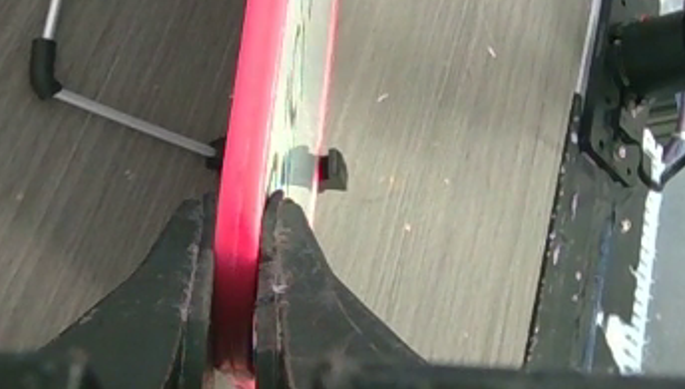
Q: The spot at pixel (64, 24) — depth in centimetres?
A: About 36.7 cm
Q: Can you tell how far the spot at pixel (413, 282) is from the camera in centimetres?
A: About 51.2 cm
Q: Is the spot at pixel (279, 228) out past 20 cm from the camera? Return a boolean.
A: False
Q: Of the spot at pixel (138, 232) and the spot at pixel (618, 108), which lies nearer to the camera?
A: The spot at pixel (138, 232)
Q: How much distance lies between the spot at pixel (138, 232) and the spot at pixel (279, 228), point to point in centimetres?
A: About 27.0 cm
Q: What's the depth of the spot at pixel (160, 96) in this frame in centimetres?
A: About 40.0 cm
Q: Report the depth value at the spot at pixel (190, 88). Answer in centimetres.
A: About 41.2 cm
